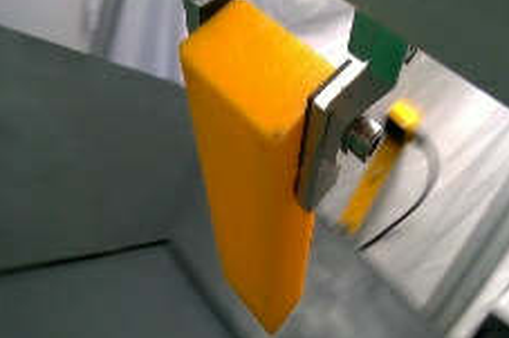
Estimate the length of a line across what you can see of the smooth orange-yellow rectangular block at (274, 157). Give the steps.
Actual size ≈ 13.8 cm
Edge pixels: (243, 1), (301, 293)
Apparent size = √((301 - 243)² + (293 - 1)²) = 298 px
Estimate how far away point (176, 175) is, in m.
0.597
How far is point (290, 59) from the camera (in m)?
0.114
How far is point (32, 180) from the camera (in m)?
0.405
